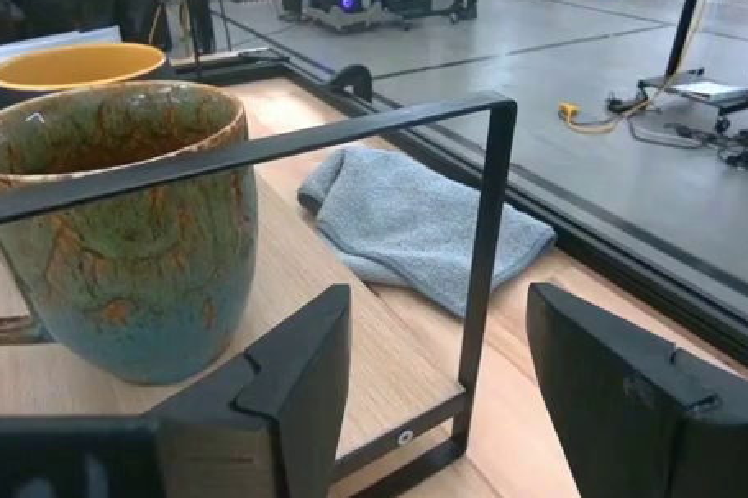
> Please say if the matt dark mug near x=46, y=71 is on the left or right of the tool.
Hmm, left.
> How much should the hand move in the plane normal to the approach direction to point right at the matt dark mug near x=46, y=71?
To line the gripper up with the matt dark mug near x=46, y=71 in its own frame, it should move 20.0 cm to the left and 2.5 cm up.
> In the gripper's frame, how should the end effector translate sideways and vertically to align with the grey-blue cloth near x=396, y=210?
Move 0.5 cm to the left and 9.5 cm down.
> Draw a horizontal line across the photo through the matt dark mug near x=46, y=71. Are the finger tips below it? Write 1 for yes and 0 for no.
1.
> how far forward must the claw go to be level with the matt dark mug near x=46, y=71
About 20.4 cm, forward only.
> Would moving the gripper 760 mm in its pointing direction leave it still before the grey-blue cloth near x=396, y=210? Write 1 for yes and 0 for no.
0
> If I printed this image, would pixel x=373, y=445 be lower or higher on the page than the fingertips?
Pixel x=373, y=445 is lower in the image.
